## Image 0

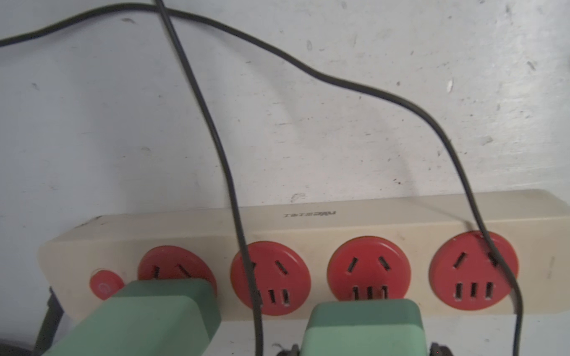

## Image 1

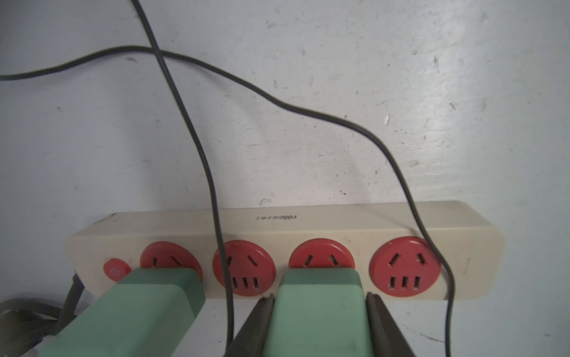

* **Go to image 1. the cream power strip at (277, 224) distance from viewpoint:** 10.1 centimeters
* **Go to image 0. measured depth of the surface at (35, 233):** 19.0 centimeters
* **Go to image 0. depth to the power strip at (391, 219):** 11.1 centimeters
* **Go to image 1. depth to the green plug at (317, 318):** 7.0 centimeters
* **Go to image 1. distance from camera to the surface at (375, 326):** 6.8 centimeters
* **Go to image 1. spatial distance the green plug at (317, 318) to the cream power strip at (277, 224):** 4.3 centimeters
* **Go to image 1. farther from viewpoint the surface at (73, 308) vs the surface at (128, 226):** the surface at (73, 308)
